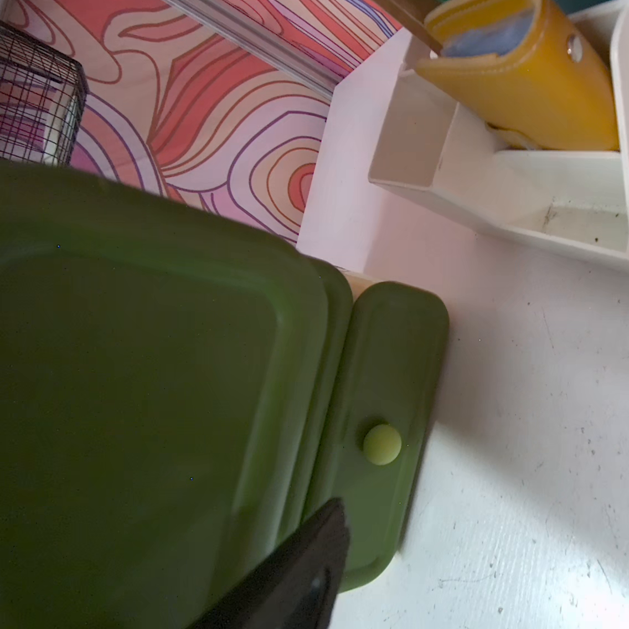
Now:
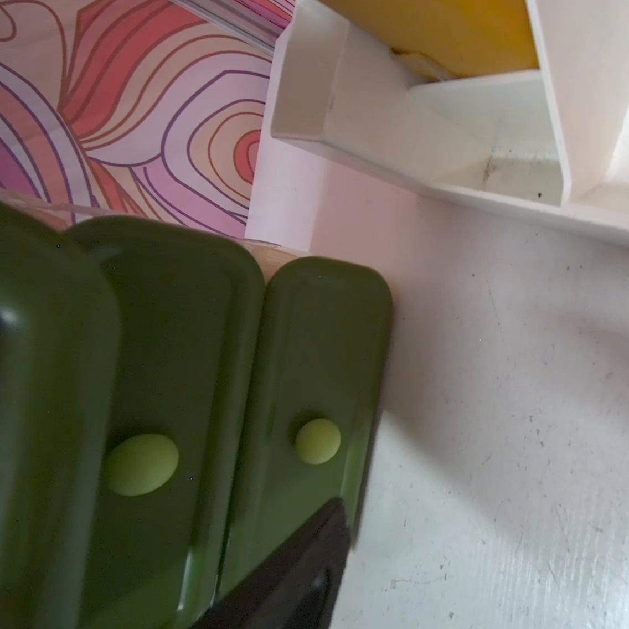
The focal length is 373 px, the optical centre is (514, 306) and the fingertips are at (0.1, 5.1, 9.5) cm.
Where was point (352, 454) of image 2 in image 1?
[407, 460]
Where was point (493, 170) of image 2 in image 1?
[553, 216]
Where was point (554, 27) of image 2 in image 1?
out of view
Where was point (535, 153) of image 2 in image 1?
[592, 205]
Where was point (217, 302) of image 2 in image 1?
[316, 318]
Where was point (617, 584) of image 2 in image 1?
out of view
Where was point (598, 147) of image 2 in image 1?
out of view
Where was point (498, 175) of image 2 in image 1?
[558, 220]
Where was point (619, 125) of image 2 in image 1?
out of view
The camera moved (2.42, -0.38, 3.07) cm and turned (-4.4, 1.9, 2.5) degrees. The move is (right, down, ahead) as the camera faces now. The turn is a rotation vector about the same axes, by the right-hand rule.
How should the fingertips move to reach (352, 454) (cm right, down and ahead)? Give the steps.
Match in image 1: (407, 460)
Lens distortion: small
Without the rotation = (407, 460) rotated by (4.4, -1.9, -2.5) degrees = (403, 433)
Disparity in x = 403 − 352 = 51 px
Pixels from centre = 403 − 514 = -111 px
Depth = (focal length × move right − pixels from centre × move ahead) / disparity = (373 × 2.42 − (-111) × 3.07) / 51 = (902.66 − (-340.77)) / 51 = 1243.43 / 51 = 24.4 cm
Right of the camera ≈ -10.5 cm
Down from the camera ≈ 9.0 cm
Offset = (right, down, depth) − fingertips = (-10.5, 9.0, 24.4) − (0.1, 5.1, 9.5) = (-10.6, 3.9, 14.9) cm
Would closing now pinch that exact spot? no
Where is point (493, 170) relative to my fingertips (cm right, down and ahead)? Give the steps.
Match in image 1: (553, 216)
Lens distortion: small
Without the rotation = (553, 216) rotated by (4.4, -1.9, -2.5) degrees = (537, 184)
Disparity in x = 537 − 493 = 44 px
Pixels from centre = 537 − 514 = 23 px
Depth = (focal length × move right − pixels from centre × move ahead) / disparity = (373 × 2.42 − 23 × 3.07) / 44 = (902.66 − 70.61) / 44 = 832.05 / 44 = 18.9 cm
Right of the camera ≈ -1.1 cm
Down from the camera ≈ -6.4 cm
Offset = (right, down, depth) − fingertips = (-1.1, -6.4, 18.9) − (0.1, 5.1, 9.5) = (-1.2, -11.5, 9.4) cm
Would closing now pinch that exact spot? no
